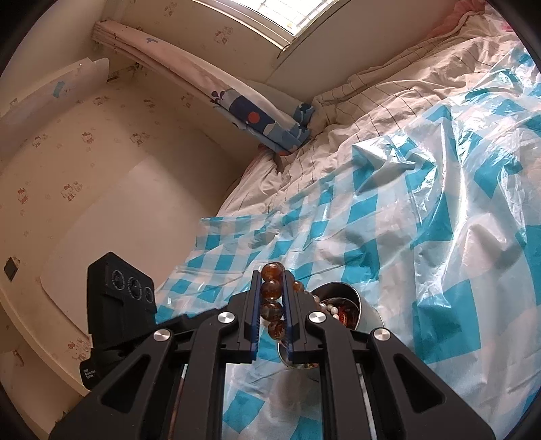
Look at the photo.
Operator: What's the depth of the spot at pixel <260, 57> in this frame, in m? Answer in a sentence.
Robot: From the lens, the spot at pixel <260, 57> is about 0.806 m away.
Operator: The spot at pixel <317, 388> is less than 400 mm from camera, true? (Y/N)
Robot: Y
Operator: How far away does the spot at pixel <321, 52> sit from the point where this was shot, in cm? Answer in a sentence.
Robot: Seen from the camera, the spot at pixel <321, 52> lies at a depth of 67.3 cm.
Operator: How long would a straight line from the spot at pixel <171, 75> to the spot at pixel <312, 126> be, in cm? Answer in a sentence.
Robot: The 3D distance between the spot at pixel <171, 75> and the spot at pixel <312, 126> comes to 80.6 cm.
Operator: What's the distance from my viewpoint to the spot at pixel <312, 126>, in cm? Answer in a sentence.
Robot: The range from the camera to the spot at pixel <312, 126> is 86.4 cm.
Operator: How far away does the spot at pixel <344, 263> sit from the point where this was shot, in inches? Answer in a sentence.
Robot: From the viewpoint of this photo, the spot at pixel <344, 263> is 10.8 in away.
